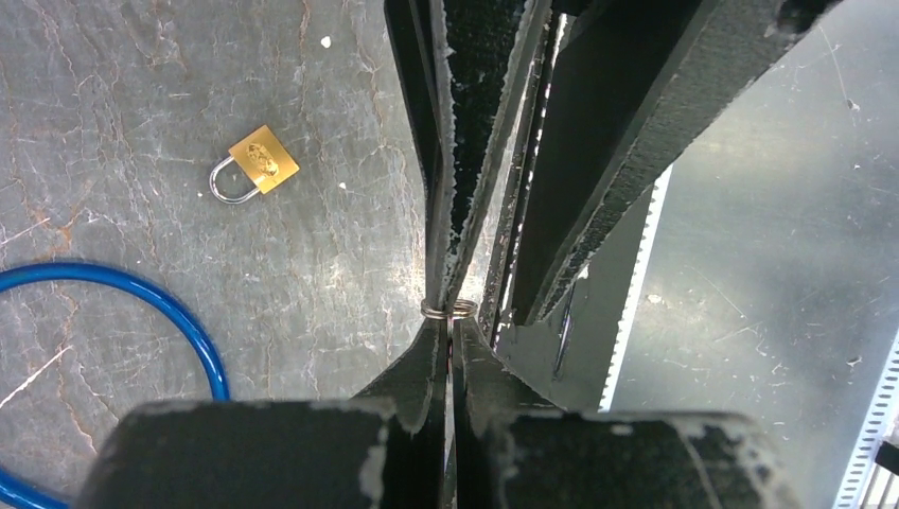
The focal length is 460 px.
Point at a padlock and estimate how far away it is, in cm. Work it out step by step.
Location: (254, 164)
Endpoints: (232, 147), (264, 192)
Apparent size = √((264 − 232)² + (192 − 147)²) = 55 px
True size ≈ 3.5 cm
Distance from the camera = focal length × true size ÷ apparent size = 460 × 3.5 ÷ 55 = 29.3 cm
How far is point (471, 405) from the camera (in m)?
0.072
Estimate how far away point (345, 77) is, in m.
0.320
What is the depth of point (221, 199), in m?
0.314
